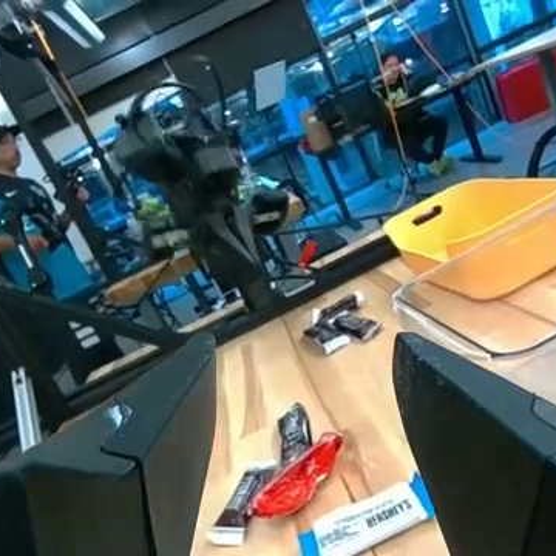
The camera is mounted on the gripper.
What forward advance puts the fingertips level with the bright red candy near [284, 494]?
About 192 millimetres along the axis.
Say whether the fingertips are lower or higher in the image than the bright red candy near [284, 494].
In the image, the fingertips appear higher than the bright red candy near [284, 494].
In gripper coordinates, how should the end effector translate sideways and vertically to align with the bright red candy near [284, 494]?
It's 2 millimetres to the left and 223 millimetres down in the gripper's frame.
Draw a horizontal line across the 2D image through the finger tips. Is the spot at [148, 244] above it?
Yes.
